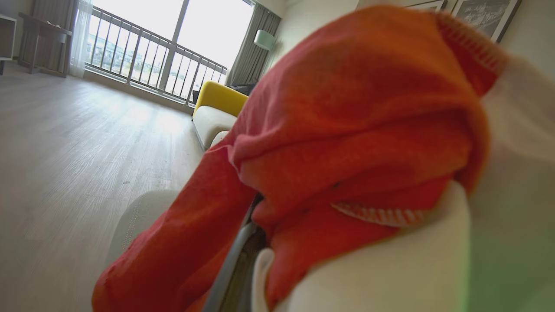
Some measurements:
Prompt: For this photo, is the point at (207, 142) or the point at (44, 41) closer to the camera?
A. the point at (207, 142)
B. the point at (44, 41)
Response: A.

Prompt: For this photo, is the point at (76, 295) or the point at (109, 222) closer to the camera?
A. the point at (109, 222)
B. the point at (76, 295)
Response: B.

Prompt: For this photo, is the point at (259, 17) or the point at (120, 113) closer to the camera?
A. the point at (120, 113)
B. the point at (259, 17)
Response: A.

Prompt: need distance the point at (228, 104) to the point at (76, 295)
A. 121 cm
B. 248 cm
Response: B.

